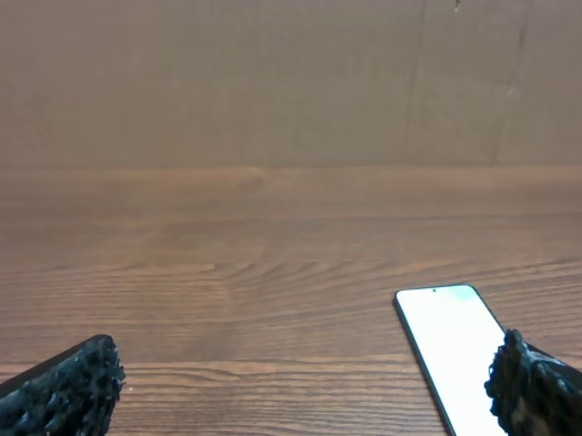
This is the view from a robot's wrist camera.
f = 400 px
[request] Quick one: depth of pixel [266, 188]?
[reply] approx. 547 millimetres
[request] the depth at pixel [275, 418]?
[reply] approx. 258 millimetres
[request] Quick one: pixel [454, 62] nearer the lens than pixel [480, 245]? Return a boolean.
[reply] false
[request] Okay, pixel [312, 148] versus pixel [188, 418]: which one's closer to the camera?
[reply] pixel [188, 418]
